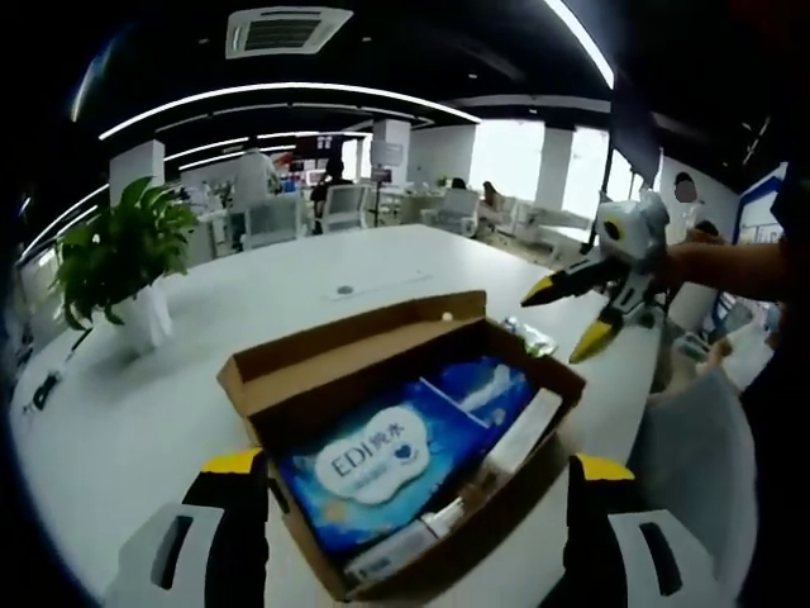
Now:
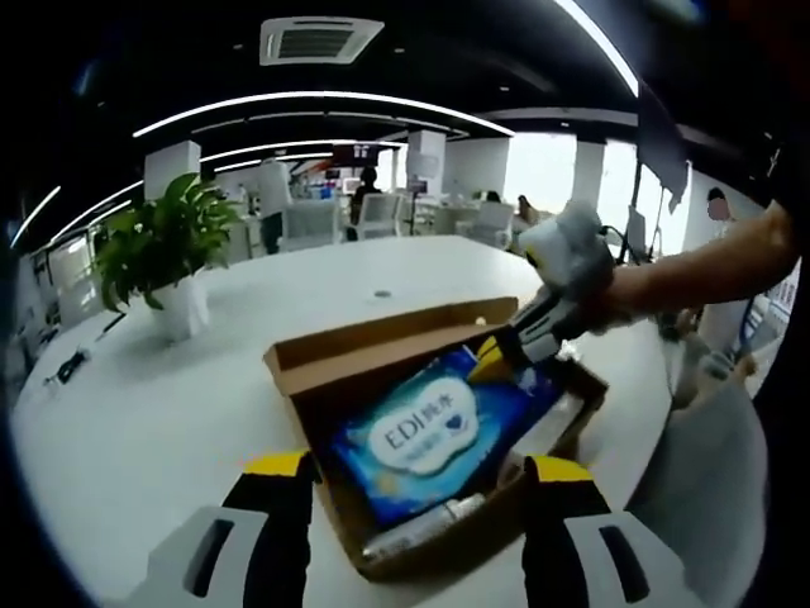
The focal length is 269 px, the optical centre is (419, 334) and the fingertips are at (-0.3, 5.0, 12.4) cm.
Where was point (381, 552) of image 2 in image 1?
[360, 572]
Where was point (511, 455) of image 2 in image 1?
[487, 464]
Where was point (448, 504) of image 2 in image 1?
[424, 520]
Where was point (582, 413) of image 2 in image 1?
[561, 411]
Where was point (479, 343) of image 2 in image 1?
[446, 344]
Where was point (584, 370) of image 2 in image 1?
[562, 366]
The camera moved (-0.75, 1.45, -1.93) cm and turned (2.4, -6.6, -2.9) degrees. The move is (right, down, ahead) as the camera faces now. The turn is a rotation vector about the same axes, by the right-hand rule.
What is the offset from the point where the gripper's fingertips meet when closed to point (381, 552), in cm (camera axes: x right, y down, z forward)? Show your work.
Match in image 1: (360, 572)
Lens distortion: too large to triangulate
Estimated depth ~ 14.9 cm
Right of the camera ~ -2.8 cm
Down from the camera ~ 16.2 cm
Offset = (right, down, depth) - fingertips = (-2.8, 16.2, 14.9) - (-0.3, 5.0, 12.4) = (-2.5, 11.2, 2.5) cm
If I closed now, would that point be between the fingertips? no
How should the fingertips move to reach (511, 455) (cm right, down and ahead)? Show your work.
Match in image 1: (487, 464)
Lens distortion: large, but it mostly cancels out here
Without the rotation = (487, 464) rotated by (-2.4, 6.6, 2.9) degrees = (516, 488)
Shift in y = 488 - 455 = 33 px
Pixels from centre = 488 - 334 = 154 px
Depth = (focal length * move down - pixels from centre * move ahead) / shift = (269 * 1.45 - 154 * (-1.93)) / 33 = (390.05 - (-297.22)) / 33 = 687.27 / 33 = 20.8 cm
Right of the camera ~ 8.1 cm
Down from the camera ~ 10.6 cm
Offset = (right, down, depth) - fingertips = (8.1, 10.6, 20.8) - (-0.3, 5.0, 12.4) = (8.4, 5.6, 8.4) cm
If I closed now, would that point be between the fingertips? no
